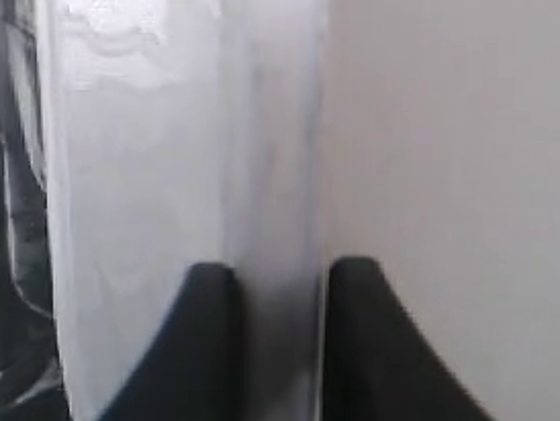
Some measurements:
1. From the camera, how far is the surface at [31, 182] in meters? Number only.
0.412
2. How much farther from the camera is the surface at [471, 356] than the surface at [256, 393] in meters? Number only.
0.070
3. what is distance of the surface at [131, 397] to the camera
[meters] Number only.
0.088
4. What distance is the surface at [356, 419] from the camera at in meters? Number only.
0.098
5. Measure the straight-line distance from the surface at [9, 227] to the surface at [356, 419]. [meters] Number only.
0.334
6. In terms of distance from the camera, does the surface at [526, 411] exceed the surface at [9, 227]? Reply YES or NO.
NO.
